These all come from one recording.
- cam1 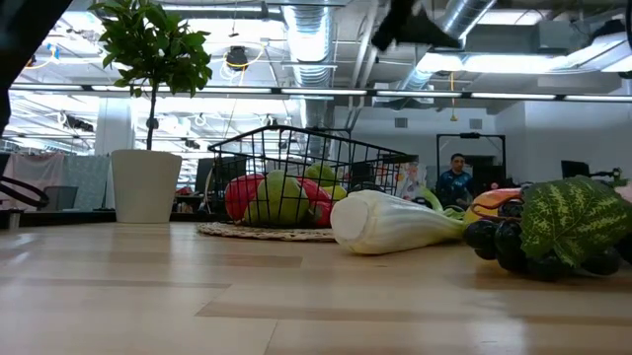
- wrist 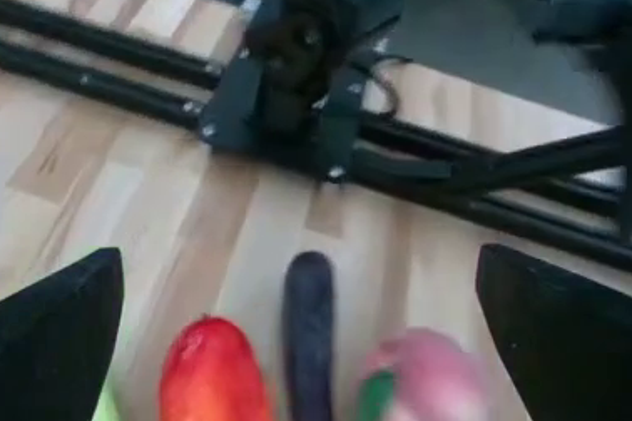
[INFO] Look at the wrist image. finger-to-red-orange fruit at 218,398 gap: 19.7 cm
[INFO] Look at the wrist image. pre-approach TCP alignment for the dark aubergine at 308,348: right by 2.5 cm and down by 15.8 cm
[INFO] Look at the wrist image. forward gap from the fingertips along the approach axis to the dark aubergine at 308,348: 18.2 cm
